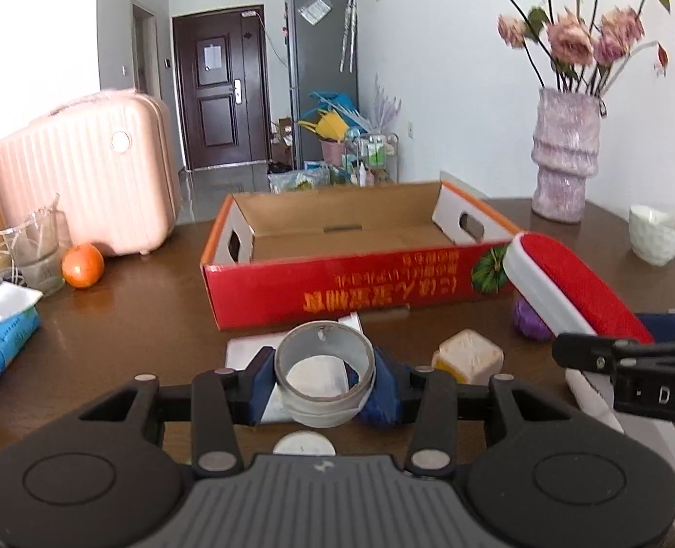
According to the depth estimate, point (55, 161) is 38.4 centimetres from the camera.
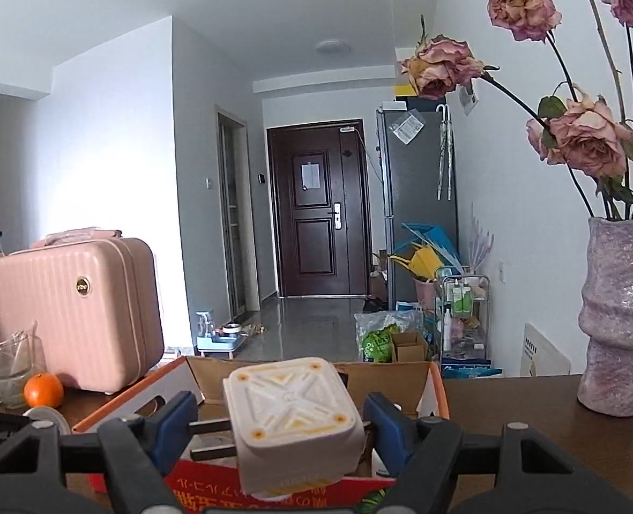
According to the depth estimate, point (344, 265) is 481.8 centimetres from the camera.
